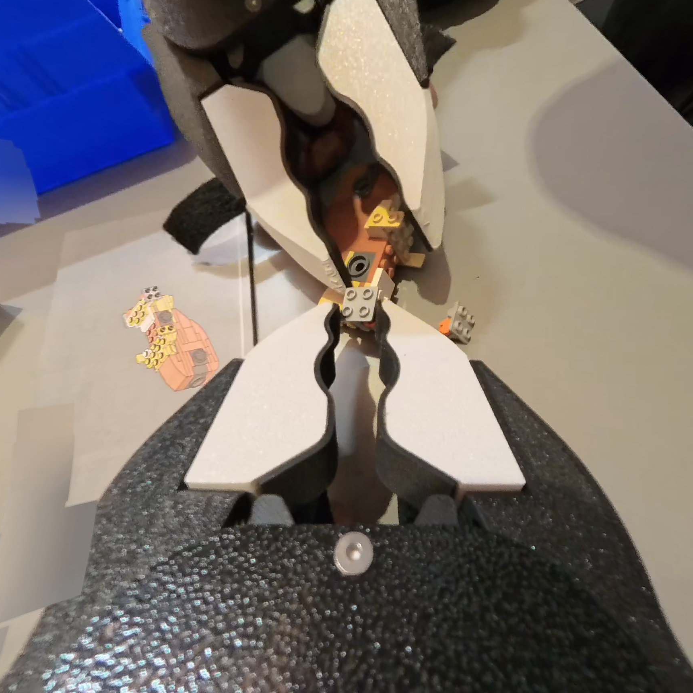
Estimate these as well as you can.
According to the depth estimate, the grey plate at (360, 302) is 13.7 cm from the camera.
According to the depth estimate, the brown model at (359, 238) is 16.2 cm from the camera.
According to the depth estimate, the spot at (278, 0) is 10.7 cm from the camera.
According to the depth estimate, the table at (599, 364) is 14.4 cm from the camera.
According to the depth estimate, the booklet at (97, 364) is 18.6 cm from the camera.
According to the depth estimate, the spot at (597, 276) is 15.7 cm from the camera.
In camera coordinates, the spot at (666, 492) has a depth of 12.6 cm.
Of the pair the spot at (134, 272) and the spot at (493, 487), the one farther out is the spot at (134, 272).
